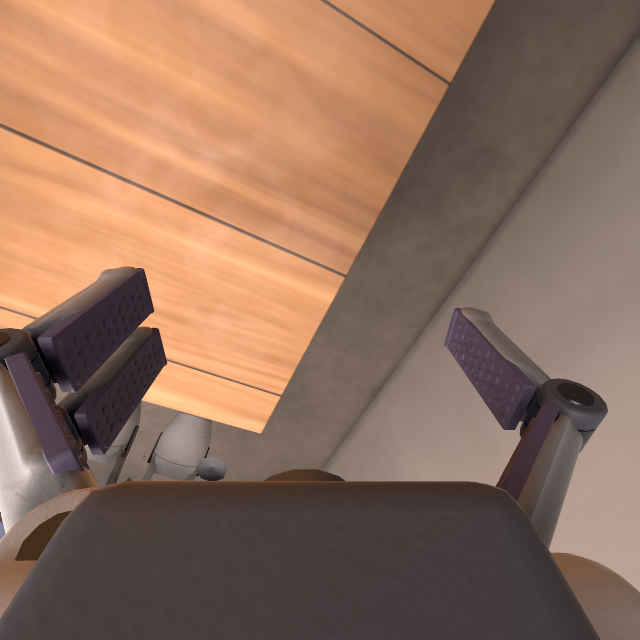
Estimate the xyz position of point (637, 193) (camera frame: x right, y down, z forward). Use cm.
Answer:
(66.5, -26.5, 66.8)

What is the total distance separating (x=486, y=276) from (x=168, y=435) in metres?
0.98

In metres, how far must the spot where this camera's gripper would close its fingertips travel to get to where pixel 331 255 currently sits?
0.13

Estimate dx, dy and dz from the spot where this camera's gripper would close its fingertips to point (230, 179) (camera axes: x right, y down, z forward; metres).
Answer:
(-0.056, -0.098, 0.087)

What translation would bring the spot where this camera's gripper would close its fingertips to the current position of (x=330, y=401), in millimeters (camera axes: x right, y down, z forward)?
(51, 351, 1245)

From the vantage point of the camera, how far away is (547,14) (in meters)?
0.78

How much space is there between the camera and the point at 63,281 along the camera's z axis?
0.25 meters

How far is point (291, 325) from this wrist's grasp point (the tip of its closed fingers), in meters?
0.15

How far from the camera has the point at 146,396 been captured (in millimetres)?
312

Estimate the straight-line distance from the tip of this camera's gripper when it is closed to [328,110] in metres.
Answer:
0.15

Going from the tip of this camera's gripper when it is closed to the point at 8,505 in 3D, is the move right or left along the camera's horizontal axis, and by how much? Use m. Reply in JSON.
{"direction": "left", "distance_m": 0.041}

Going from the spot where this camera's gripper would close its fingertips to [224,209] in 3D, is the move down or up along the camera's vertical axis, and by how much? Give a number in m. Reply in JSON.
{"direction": "up", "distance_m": 0.080}

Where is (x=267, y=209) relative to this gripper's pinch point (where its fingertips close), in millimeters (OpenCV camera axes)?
(-32, -81, 98)

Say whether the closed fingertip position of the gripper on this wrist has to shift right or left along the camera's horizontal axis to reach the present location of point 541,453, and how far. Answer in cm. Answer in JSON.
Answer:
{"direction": "right", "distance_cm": 5.5}

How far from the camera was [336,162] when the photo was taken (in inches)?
8.55

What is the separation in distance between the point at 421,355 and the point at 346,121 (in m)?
1.06

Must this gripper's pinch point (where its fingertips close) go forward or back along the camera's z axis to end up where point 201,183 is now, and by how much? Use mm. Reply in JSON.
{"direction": "forward", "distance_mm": 87}

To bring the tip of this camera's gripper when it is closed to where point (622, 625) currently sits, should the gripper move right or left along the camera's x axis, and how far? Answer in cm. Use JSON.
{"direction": "right", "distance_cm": 3.7}

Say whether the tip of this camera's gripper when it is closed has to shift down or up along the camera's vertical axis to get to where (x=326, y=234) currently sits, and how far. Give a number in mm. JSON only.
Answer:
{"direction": "up", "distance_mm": 66}

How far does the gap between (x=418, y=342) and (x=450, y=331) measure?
1139 mm
